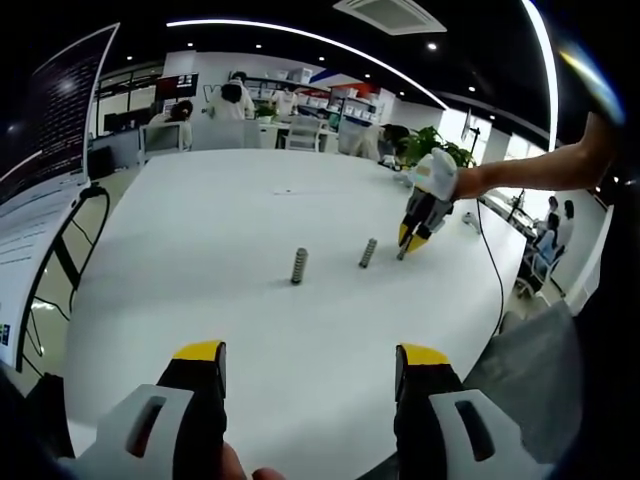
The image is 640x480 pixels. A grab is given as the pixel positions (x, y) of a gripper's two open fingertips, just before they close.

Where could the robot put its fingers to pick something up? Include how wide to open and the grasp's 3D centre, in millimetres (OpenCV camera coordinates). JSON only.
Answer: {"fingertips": [[357, 252], [377, 258]], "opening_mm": 38, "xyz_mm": [90, 10, 352]}

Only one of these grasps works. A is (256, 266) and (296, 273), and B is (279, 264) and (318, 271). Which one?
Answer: B

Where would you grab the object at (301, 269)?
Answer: [[284, 264], [313, 272]]

